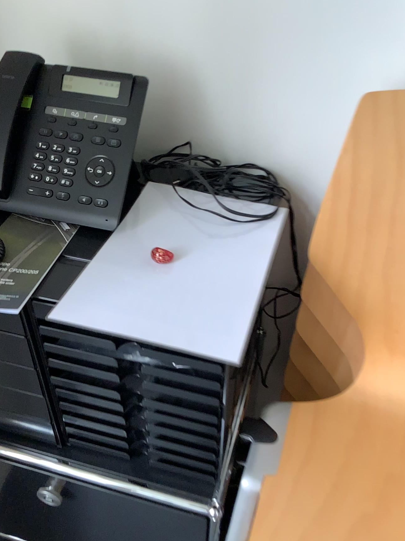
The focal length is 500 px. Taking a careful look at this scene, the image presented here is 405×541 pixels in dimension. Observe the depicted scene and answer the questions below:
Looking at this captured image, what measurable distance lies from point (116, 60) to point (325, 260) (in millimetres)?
443

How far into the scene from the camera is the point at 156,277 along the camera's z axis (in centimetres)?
59

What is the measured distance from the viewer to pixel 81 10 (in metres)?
0.74

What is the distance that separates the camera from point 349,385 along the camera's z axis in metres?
0.81

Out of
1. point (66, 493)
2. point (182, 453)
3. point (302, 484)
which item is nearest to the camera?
point (302, 484)

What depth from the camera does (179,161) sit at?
757mm

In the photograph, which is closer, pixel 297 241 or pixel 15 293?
pixel 15 293

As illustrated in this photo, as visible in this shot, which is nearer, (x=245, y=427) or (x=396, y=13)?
(x=396, y=13)

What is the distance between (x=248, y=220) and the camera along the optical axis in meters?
0.69

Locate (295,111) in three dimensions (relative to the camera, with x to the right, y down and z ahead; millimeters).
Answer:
(132, -225, 710)

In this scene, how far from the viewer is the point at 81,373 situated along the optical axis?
0.67 meters

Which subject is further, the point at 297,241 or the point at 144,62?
the point at 297,241

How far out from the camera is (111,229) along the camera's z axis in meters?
0.66

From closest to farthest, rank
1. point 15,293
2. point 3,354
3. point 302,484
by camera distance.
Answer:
1. point 15,293
2. point 302,484
3. point 3,354

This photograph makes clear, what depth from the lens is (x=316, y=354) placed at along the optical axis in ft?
2.74

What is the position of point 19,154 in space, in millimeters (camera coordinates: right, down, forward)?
(-244, -155, 669)

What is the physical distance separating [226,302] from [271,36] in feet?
1.20

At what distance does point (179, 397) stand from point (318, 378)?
13.4 inches

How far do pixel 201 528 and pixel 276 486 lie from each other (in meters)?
0.20

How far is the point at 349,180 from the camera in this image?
24.9 inches

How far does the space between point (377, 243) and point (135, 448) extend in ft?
1.49

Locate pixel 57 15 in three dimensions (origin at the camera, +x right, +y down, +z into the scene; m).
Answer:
(-0.22, -0.38, 0.76)

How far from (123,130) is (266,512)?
1.65ft
